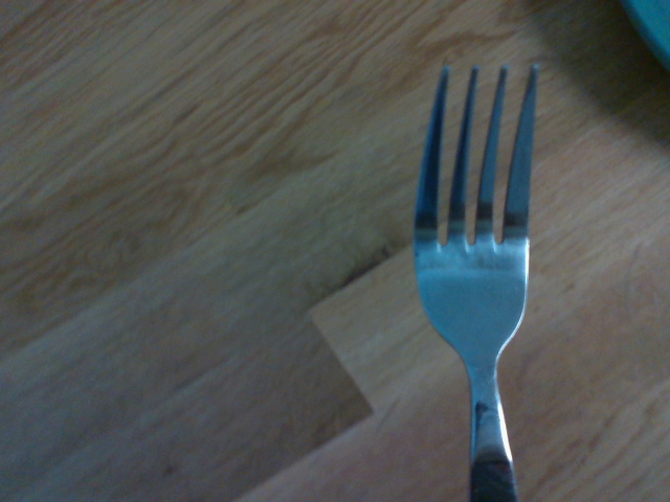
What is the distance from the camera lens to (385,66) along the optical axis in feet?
0.86

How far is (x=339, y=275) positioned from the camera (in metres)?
0.26

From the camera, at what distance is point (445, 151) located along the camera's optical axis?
0.26 meters

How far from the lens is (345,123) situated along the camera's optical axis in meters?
0.26

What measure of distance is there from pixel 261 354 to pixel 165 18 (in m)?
0.15

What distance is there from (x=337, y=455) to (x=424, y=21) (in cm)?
17.9

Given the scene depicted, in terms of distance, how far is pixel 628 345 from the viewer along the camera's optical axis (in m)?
0.25

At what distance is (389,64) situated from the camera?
0.864ft

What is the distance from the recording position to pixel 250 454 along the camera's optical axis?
0.25 metres

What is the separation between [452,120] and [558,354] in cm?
10.2

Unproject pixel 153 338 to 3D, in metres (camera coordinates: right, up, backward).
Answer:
(-0.073, -0.037, -0.255)

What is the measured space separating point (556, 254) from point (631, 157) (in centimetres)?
5.0

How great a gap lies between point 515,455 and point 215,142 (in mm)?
172

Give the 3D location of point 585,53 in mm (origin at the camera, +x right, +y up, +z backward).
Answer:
(102, 78, -261)

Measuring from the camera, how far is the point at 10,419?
9.95 inches

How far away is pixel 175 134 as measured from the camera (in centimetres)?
26.4

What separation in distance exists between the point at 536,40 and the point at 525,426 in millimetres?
155

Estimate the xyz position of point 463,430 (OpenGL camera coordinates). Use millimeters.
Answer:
(49, -72, -246)
